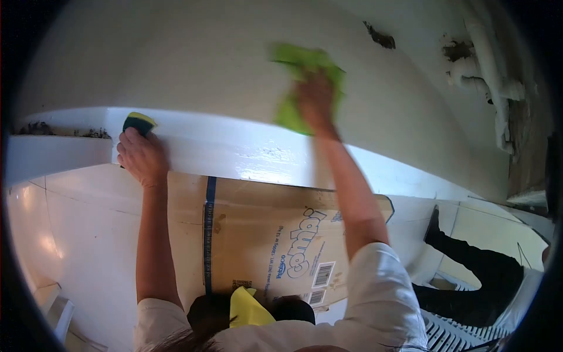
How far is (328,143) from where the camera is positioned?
0.359m

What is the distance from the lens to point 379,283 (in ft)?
0.577

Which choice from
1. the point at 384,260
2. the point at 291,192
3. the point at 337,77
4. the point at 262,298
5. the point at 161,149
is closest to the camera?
the point at 384,260

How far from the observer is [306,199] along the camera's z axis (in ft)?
1.584

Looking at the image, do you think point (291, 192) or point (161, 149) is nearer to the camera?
point (161, 149)

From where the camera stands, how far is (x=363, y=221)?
10.98 inches

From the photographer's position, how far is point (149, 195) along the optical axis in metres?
0.248

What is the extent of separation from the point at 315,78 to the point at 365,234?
329mm

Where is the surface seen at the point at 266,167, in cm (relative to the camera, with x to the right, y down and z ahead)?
(-3.7, -2.0, 37.0)

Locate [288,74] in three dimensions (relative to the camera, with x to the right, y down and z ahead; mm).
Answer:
(11, -224, 346)

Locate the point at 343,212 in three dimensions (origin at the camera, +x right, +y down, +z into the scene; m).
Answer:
(0.113, 0.065, 0.326)

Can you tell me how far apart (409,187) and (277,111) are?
22.60 inches

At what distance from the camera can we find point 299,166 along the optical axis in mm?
398

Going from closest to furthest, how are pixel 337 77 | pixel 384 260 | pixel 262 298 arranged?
1. pixel 384 260
2. pixel 337 77
3. pixel 262 298

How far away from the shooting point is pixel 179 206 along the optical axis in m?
0.415

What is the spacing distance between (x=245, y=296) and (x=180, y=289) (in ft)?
0.667

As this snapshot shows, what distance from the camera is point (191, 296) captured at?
1.372 ft

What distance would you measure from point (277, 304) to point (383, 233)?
498 mm

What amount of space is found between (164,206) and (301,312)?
1.897 feet

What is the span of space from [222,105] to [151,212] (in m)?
0.244

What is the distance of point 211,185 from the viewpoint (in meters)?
0.382

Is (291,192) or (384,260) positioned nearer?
(384,260)

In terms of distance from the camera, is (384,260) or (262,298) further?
(262,298)
